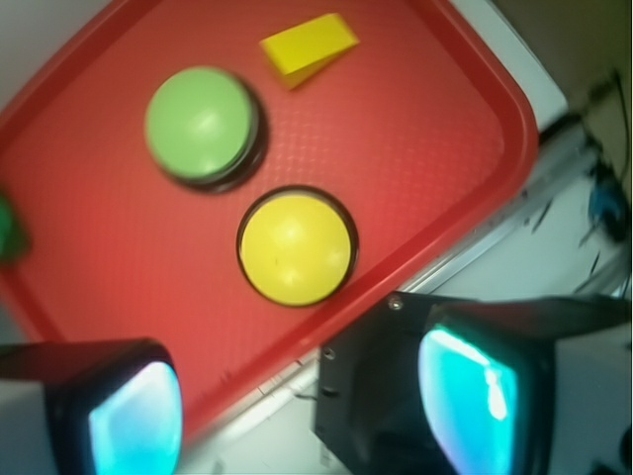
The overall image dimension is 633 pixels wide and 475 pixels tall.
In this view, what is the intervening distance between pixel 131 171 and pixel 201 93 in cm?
8.9

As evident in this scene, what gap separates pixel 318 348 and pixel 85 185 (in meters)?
0.222

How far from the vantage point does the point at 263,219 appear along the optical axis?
209 millimetres

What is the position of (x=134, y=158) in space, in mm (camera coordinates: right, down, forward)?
(-129, -65, 248)

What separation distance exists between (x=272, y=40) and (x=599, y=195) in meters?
0.275

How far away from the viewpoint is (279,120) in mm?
242

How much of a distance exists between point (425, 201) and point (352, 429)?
0.170 metres

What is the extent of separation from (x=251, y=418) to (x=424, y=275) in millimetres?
174

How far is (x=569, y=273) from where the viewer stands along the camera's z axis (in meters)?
0.239

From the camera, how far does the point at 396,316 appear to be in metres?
0.225

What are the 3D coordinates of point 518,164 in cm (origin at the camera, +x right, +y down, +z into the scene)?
(15.4, -5.5, 22.2)

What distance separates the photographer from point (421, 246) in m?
0.229

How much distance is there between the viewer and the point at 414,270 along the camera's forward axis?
22.7cm

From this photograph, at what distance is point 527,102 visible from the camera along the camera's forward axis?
0.718ft

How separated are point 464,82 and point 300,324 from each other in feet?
0.715

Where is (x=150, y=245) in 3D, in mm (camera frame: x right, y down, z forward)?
(-116, 3, 251)

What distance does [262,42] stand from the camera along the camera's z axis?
239 millimetres

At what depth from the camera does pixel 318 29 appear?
0.229 meters
